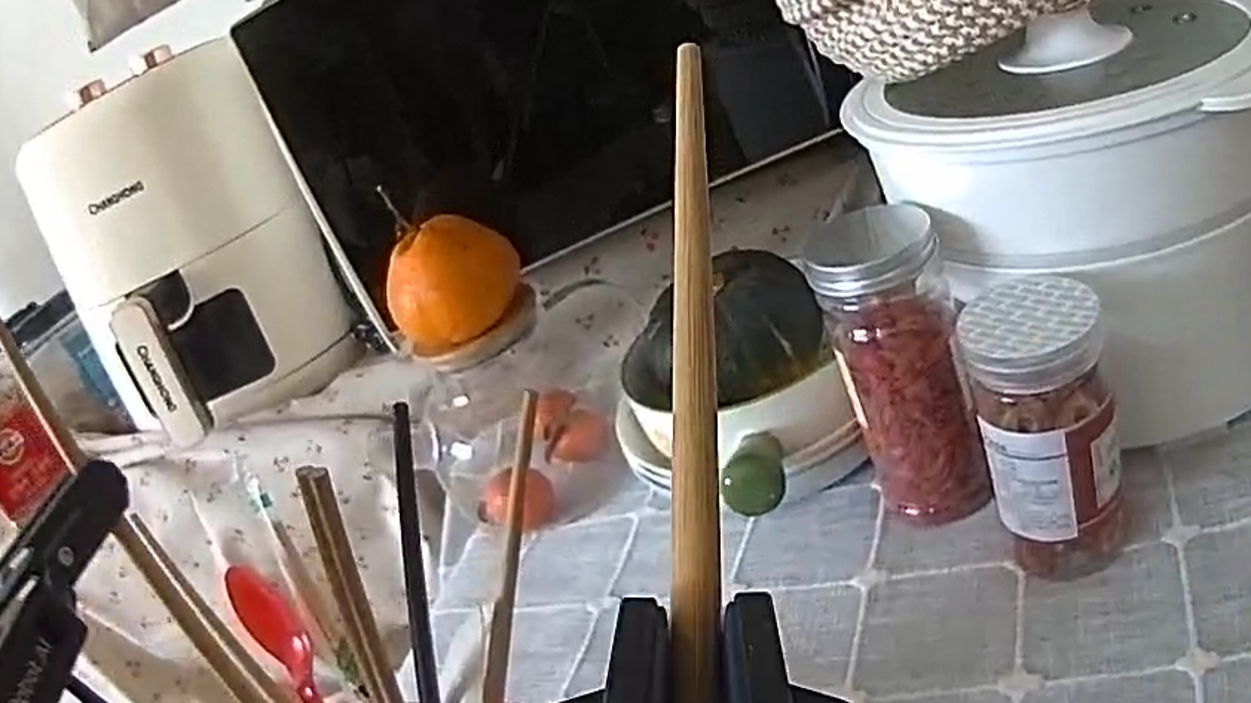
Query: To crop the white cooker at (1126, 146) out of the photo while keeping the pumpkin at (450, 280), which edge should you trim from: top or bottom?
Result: top
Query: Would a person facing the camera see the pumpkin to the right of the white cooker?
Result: yes
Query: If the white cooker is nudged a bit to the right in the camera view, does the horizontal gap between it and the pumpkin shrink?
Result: no
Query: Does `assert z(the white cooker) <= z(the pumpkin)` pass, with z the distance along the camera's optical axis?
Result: yes
